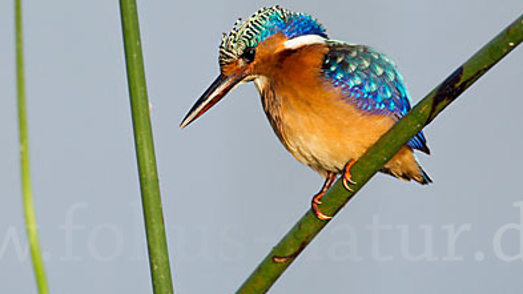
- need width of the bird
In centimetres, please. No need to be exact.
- Maybe 4 cm.
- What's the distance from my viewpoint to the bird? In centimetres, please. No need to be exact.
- Close to 53 cm.
